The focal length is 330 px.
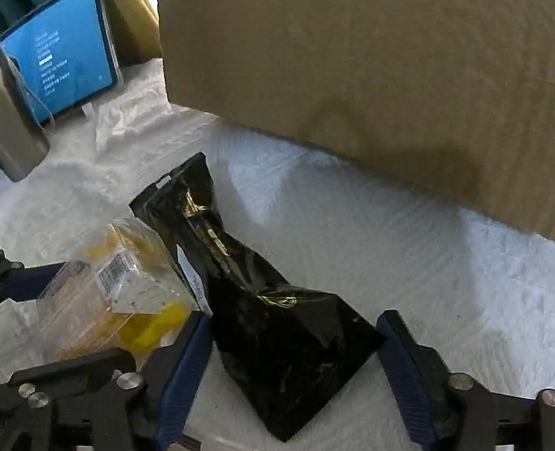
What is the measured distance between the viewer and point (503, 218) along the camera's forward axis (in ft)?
0.381

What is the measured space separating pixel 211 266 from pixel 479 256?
114mm

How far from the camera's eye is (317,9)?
123 mm

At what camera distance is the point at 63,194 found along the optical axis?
24.7cm

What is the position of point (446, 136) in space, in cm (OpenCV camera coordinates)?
(6.8, -3.6, 11.8)

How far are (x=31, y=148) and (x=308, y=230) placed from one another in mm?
342

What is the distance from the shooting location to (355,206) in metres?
0.162

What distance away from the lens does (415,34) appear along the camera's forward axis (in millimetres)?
103

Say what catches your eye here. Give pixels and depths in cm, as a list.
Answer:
- black pouch (276, 323): 10.4 cm
- cardboard box (384, 65): 11.9 cm
- white cloth (540, 307): 10.3 cm

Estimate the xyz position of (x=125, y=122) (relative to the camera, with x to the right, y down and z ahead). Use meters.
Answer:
(-0.150, -0.100, 0.291)

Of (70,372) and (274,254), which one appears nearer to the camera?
(70,372)

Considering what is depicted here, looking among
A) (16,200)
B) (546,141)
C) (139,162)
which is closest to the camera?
(546,141)

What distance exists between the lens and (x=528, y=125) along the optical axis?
91mm

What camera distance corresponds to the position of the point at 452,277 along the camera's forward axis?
12.5 cm

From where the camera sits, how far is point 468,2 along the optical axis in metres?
0.083

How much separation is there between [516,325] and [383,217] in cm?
8.1

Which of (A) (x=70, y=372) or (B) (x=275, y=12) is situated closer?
(A) (x=70, y=372)

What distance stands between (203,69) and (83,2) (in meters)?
0.296
